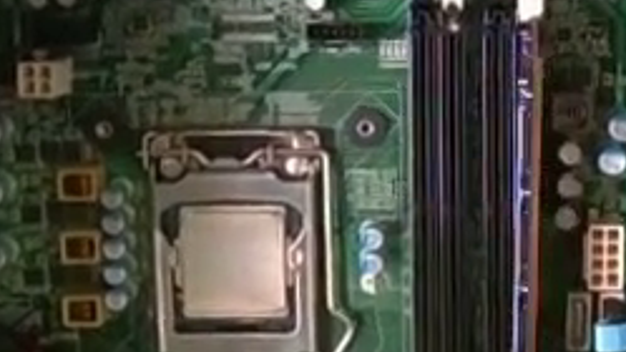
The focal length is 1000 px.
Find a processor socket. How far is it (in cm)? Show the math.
Location: (242, 197)
Edge pixels: (156, 258), (327, 245)
Size in pixels = √((327 - 156)² + (258 - 245)²) = 171 px
Actual size ≈ 4.9 cm
Depth = focal length · actual size / size in pixels = 1000 · 4.9 / 171 = 28.7 cm
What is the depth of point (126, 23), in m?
0.283
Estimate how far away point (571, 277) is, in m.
0.284
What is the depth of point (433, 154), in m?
0.281
